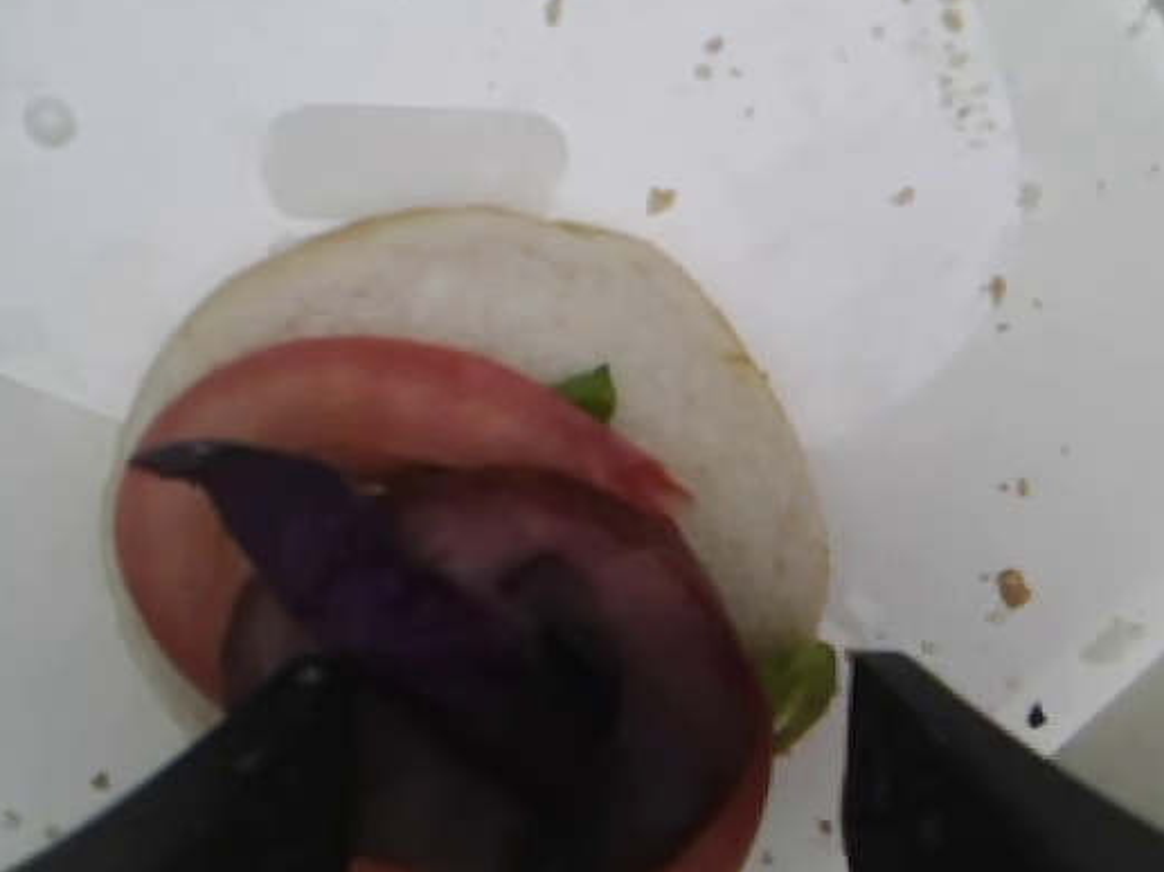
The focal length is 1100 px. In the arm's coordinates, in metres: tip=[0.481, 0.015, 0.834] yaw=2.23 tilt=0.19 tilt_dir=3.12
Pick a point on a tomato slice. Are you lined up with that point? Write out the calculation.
Tomato slice: at (356, 420)
Where the gripper would land: (602, 730)
Gap right in the picture ~ -0.026 m
Gap up in the picture ~ 0.033 m
Picture right, in the arm's axes = (cos(yaw), sin(yaw)) = (cos(2.23), sin(2.23)) = (-0.612, 0.790)
Picture up, in the arm's axes = (-sin(yaw), cos(yaw)) = (-0.790, -0.612)
Move = gap right * picture right + gap up * picture up = -0.026 * (-0.612, 0.790) + 0.033 * (-0.790, -0.612) = (-0.010, -0.041) m
New position = tip + move = (0.481, 0.015) + (-0.010, -0.041) = (0.471, -0.026) m
Length of the move = sqrt((-0.010)**2 + (-0.041)**2) = 0.042 m
Lined up (within 0.02 m)? 0.042 >= 0.02, so no
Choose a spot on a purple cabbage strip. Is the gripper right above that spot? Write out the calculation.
Purple cabbage strip: at (379, 609)
Where the gripper would land: (602, 730)
Gap right in the picture ~ -0.024 m
Gap up in the picture ~ 0.015 m
Picture right, in the arm's axes = (cos(yaw), sin(yaw)) = (cos(2.23), sin(2.23)) = (-0.612, 0.790)
Picture up, in the arm's axes = (-sin(yaw), cos(yaw)) = (-0.790, -0.612)
Move = gap right * picture right + gap up * picture up = -0.024 * (-0.612, 0.790) + 0.015 * (-0.790, -0.612) = (0.003, -0.028) m
New position = tip + move = (0.481, 0.015) + (0.003, -0.028) = (0.484, -0.013) m
Length of the move = sqrt(0.003**2 + (-0.028)**2) = 0.028 m
Lined up (within 0.02 m)? 0.028 >= 0.02, so no
